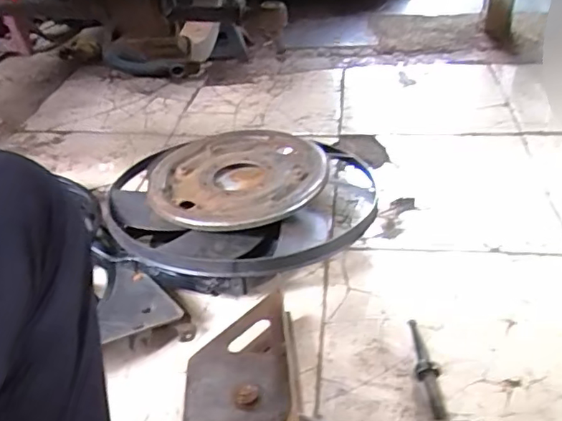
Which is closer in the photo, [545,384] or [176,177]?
[545,384]

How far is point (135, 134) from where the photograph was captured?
1.299m

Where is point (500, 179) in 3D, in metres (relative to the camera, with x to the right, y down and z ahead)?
(0.396, -0.056, 1.003)

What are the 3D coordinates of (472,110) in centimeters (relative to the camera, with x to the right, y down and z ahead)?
(40.8, -21.3, 118.4)

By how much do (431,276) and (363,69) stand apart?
728 millimetres

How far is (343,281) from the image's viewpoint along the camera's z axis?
877 mm

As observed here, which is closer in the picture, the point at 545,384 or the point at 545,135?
the point at 545,384

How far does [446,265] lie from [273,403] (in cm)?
38.7

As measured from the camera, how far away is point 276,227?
0.836 m

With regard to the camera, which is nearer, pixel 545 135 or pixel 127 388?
pixel 127 388

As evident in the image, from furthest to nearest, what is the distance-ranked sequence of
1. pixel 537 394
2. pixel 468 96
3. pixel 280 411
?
pixel 468 96, pixel 537 394, pixel 280 411

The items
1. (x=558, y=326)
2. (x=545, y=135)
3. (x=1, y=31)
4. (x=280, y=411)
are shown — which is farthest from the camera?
(x=1, y=31)

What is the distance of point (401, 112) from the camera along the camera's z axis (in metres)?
1.235

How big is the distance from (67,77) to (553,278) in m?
1.300

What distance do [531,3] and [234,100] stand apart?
0.944 meters

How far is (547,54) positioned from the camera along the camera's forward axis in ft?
4.331

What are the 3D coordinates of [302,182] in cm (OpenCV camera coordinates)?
(3.3, -4.3, 86.7)

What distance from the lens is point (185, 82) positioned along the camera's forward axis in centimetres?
155.3

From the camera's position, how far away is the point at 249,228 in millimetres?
833

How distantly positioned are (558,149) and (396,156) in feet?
0.968

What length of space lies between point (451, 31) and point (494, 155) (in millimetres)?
555

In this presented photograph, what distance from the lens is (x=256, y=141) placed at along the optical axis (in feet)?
3.294

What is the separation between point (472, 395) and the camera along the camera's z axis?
69.1cm
